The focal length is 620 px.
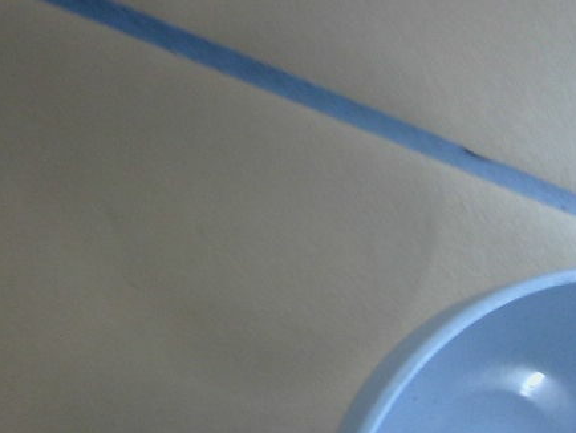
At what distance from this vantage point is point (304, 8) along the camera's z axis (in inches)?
9.23

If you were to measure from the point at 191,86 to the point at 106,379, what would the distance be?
0.112 m

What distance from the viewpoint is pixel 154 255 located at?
22.8cm

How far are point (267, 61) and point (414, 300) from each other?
0.114 meters

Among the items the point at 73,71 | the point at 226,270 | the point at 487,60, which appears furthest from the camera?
the point at 487,60

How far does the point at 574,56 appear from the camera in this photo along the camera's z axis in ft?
0.882

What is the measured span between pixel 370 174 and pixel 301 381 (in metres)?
0.087

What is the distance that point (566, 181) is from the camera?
0.895 ft

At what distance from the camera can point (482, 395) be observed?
20.6 cm

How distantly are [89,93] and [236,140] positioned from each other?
0.182 ft

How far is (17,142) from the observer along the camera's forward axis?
21.2 centimetres

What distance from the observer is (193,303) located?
0.765ft

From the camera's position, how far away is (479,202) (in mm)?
263

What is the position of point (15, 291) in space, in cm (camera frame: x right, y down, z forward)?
(-9.6, 2.6, 21.6)

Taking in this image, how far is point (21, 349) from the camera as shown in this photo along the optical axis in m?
0.218

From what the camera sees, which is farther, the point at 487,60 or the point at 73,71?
the point at 487,60

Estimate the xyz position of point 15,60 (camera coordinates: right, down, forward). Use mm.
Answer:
(-94, -54, 210)

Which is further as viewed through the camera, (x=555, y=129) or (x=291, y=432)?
(x=555, y=129)

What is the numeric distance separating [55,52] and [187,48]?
46mm

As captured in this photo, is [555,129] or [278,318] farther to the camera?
[555,129]

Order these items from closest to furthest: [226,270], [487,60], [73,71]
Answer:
1. [73,71]
2. [226,270]
3. [487,60]

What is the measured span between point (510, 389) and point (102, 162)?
0.160 metres

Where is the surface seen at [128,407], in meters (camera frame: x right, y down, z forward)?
(-0.059, 0.071, 0.230)
